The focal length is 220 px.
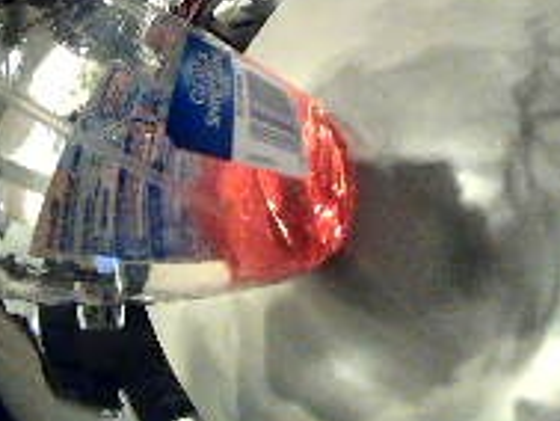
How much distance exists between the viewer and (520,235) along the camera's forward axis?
55 millimetres

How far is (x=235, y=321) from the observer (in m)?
0.157

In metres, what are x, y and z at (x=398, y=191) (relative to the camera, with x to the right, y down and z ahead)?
(0.056, -0.008, 0.095)

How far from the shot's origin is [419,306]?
0.266ft

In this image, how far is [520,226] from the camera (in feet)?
0.182

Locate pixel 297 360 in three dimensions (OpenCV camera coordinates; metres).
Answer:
(0.005, 0.087, 0.118)

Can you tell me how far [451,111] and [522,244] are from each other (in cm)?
7.2

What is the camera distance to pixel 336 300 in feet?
0.356

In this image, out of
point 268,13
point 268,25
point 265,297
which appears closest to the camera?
point 265,297

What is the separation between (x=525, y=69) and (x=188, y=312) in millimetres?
308

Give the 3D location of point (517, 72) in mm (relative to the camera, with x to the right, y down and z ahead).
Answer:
(115, -68, 55)

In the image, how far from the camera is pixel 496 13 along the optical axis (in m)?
0.058

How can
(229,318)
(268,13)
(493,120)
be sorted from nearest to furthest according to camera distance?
(493,120), (229,318), (268,13)

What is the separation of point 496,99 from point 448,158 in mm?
42

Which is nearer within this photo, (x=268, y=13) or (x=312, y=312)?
(x=312, y=312)

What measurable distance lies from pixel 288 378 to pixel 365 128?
155 millimetres

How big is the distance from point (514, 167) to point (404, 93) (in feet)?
0.233

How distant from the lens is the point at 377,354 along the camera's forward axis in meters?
0.090

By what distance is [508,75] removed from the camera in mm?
59

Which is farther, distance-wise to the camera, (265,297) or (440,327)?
(265,297)

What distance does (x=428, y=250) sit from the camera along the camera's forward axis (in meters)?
0.082

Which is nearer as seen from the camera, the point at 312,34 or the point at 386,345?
the point at 386,345

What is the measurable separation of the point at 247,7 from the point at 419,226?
6.895 feet
